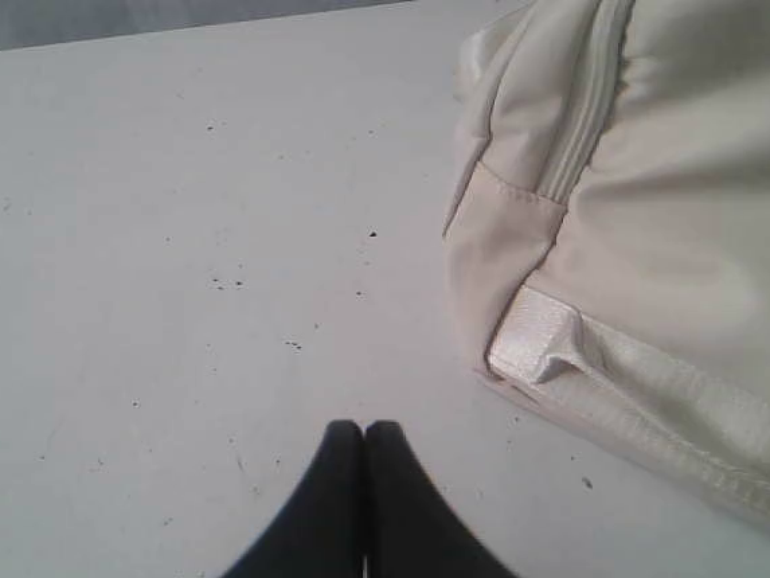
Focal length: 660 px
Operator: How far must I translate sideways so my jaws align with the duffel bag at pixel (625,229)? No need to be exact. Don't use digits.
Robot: right: ten centimetres
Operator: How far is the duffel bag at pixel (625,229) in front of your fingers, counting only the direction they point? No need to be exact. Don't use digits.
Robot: fifteen centimetres
